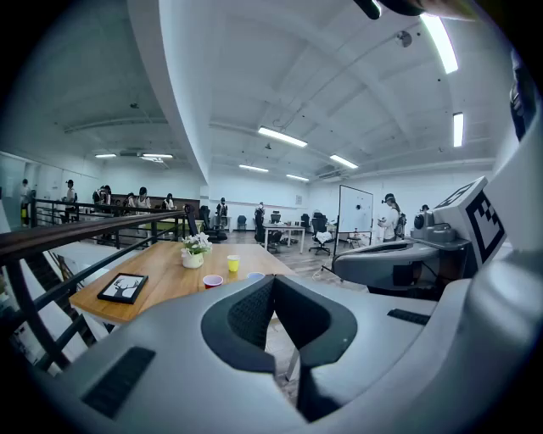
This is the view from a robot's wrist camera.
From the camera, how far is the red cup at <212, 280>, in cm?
About 45.0 cm.
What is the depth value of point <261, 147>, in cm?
The camera is 440.6 cm from point <261, 147>.
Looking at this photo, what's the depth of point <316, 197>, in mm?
That's 6495 mm.
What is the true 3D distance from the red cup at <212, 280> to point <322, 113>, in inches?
I get 153.6 in.
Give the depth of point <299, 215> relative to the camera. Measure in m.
About 6.753 m from the camera.
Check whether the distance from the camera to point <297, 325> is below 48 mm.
No
